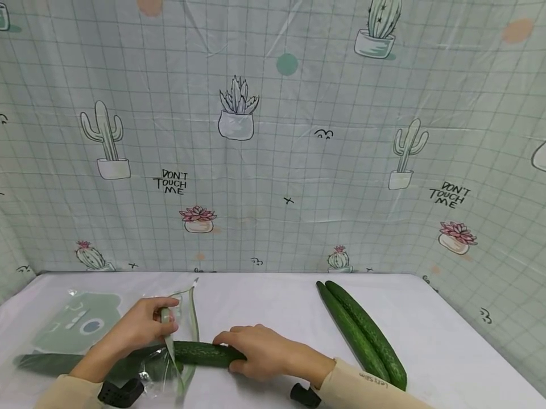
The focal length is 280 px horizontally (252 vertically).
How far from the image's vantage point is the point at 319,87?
20.31 inches

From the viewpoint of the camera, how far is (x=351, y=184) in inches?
24.88

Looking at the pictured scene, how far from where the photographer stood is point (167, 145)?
0.52 meters

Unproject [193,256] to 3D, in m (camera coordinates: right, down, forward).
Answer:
(-0.201, 0.146, 0.677)

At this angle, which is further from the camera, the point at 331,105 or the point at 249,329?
the point at 331,105

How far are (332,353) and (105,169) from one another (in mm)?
587

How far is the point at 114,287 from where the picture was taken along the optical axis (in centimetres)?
61.1

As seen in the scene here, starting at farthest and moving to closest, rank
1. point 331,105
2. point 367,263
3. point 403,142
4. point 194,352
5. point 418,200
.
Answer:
point 367,263 > point 418,200 > point 403,142 > point 331,105 > point 194,352

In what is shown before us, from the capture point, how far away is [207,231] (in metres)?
0.64

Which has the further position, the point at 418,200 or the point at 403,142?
the point at 418,200

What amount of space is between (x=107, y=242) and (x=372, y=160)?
62.2 cm

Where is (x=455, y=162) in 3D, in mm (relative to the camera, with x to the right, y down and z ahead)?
(378, -98, 631)

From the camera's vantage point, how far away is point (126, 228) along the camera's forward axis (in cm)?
59.6

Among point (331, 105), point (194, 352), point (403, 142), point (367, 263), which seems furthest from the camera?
point (367, 263)

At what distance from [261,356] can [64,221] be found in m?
0.50

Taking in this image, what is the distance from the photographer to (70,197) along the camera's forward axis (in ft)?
1.74

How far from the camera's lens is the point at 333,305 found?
2.072 ft

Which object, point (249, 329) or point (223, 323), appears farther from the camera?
point (223, 323)

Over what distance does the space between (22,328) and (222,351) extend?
37.9 cm

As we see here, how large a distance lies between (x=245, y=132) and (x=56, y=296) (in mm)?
564

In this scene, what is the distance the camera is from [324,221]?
67.4 centimetres

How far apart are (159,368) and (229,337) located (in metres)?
0.12

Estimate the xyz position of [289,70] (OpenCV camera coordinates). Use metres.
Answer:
(0.027, -0.263, 0.497)
